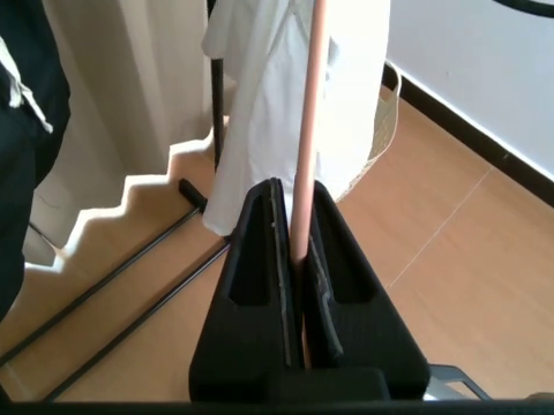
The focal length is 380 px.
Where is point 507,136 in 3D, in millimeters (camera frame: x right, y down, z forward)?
(843, -260, 1417)

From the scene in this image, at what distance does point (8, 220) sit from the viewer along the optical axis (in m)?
0.396

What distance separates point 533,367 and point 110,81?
1401mm

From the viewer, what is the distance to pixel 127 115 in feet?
3.418

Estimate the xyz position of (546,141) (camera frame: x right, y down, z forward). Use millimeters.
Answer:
(919, -227, 1323)

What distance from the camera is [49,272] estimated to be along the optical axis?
1.139 m

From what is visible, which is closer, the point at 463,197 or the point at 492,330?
the point at 492,330

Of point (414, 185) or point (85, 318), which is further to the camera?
point (414, 185)

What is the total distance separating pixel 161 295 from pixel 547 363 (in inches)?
45.47

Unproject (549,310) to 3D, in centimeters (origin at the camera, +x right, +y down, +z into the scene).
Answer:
(84.6, 32.2, 120.1)

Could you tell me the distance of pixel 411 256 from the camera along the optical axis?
49.65 inches

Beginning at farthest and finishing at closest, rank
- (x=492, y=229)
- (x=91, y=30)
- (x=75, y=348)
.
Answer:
(x=492, y=229) > (x=75, y=348) > (x=91, y=30)

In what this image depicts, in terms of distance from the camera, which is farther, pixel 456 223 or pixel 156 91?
pixel 456 223

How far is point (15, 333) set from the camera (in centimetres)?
104.3

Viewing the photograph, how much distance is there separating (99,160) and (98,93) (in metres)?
0.197

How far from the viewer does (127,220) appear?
1255mm

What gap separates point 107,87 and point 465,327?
1.218 meters

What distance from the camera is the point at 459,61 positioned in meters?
1.382

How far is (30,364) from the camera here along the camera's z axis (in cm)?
101.5

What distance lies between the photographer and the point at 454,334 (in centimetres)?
113.3

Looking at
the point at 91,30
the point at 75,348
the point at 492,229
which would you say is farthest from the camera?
the point at 492,229

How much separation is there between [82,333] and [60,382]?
135 millimetres

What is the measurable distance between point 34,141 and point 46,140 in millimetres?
38
